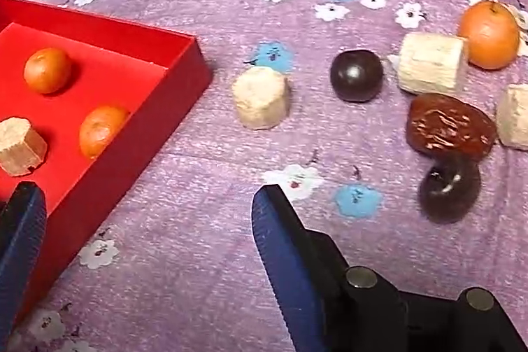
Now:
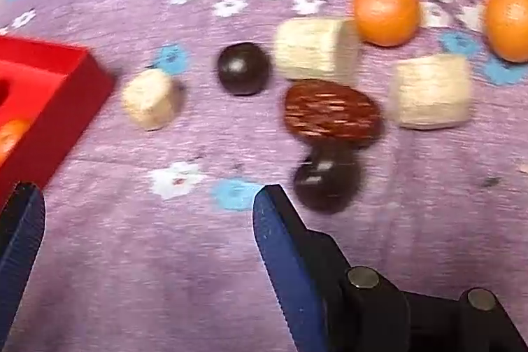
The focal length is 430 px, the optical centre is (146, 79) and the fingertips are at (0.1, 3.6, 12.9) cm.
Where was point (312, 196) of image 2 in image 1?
[437, 206]
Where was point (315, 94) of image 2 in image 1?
[444, 109]
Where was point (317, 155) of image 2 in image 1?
[442, 166]
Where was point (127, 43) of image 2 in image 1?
[220, 35]
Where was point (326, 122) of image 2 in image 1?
[452, 136]
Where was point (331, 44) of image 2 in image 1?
[454, 62]
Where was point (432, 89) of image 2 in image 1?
out of view
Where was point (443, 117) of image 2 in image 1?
out of view
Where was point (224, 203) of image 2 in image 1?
[345, 210]
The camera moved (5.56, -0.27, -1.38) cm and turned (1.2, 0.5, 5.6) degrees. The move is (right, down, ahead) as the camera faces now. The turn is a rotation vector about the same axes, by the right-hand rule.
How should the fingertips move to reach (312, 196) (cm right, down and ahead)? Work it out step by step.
Match in image 1: (437, 206)
Lens distortion: too large to triangulate
Depth ≈ 14.4 cm
Right of the camera ≈ 6.0 cm
Down from the camera ≈ 4.2 cm
Offset = (right, down, depth) − fingertips = (6.0, 4.2, 14.4) − (0.1, 3.6, 12.9) = (5.9, 0.6, 1.5) cm
Would closing now pinch that exact spot? no
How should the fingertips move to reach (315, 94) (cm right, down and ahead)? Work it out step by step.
Match in image 1: (444, 109)
Lens distortion: too large to triangulate
Depth ≈ 16.4 cm
Right of the camera ≈ 6.8 cm
Down from the camera ≈ 0.6 cm
Offset = (right, down, depth) − fingertips = (6.8, 0.6, 16.4) − (0.1, 3.6, 12.9) = (6.7, -3.0, 3.5) cm
Would closing now pinch that exact spot? no
